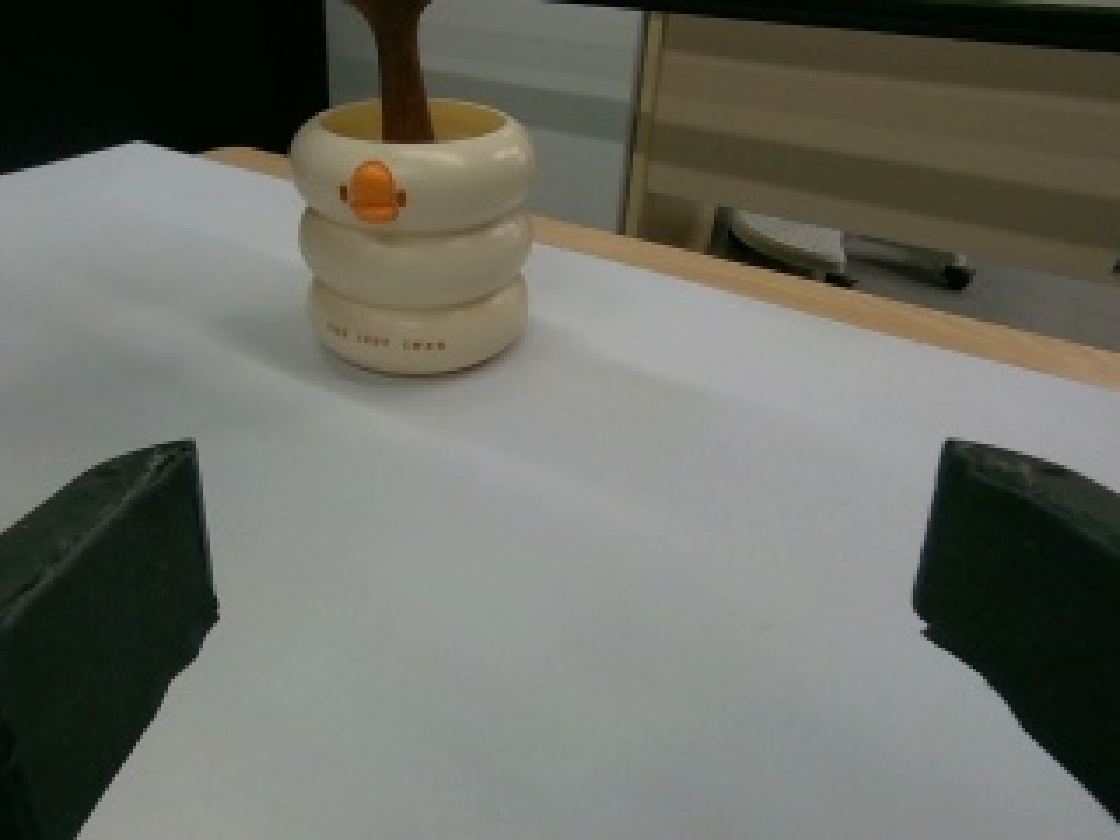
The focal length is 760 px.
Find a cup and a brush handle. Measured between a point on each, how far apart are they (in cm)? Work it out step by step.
Cup: at (411, 239), depth ≈ 29.7 cm
Brush handle: at (400, 61), depth ≈ 30.2 cm
Offset in the image plane ≈ 7.3 cm
Depth offset = 30.2 − 29.7 = 0.5 cm
Total distance = √(offset in the image plane² + depth offset²) = √(7.3² + 0.5²) = 7.3 cm
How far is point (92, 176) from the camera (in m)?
0.558
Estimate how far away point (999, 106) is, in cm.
113.8
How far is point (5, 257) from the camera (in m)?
0.435
